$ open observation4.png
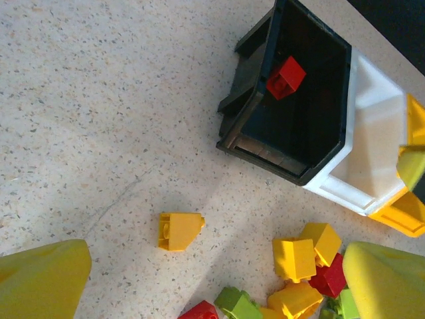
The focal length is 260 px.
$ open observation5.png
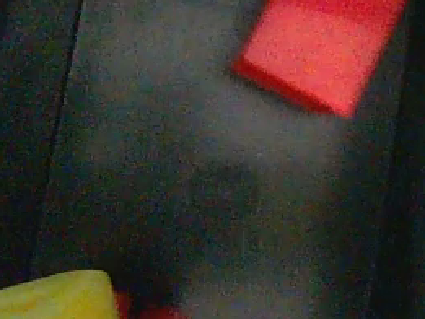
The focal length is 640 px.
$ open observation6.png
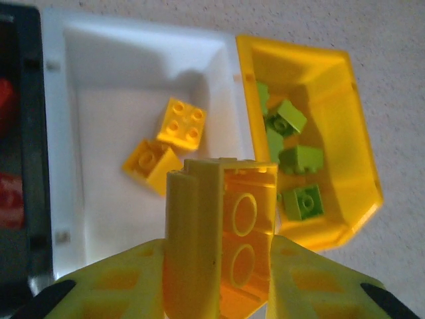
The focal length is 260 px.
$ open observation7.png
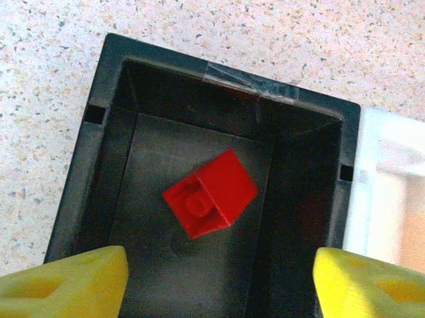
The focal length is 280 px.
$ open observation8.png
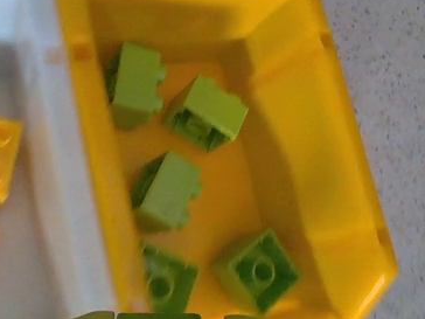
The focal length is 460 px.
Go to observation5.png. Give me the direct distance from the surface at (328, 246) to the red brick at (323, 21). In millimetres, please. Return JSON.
{"estimate_mm": 72}
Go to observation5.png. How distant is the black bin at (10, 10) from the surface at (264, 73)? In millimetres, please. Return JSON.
{"estimate_mm": 66}
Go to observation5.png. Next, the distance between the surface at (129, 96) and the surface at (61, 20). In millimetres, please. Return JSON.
{"estimate_mm": 33}
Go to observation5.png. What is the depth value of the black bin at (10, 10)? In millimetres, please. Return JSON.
{"estimate_mm": 121}
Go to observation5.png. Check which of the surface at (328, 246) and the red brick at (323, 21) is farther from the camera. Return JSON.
{"estimate": "surface at (328, 246)"}
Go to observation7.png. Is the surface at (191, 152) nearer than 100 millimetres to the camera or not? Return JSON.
{"estimate": false}
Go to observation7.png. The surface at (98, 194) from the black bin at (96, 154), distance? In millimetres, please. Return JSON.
{"estimate_mm": 24}
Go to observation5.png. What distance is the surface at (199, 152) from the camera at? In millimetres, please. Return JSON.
{"estimate_mm": 191}
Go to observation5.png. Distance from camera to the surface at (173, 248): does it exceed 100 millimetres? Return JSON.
{"estimate": true}
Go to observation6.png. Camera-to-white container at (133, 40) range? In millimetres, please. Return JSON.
{"estimate_mm": 162}
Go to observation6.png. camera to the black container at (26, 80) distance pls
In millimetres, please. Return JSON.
{"estimate_mm": 130}
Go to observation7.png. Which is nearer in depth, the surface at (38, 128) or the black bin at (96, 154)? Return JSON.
{"estimate": "black bin at (96, 154)"}
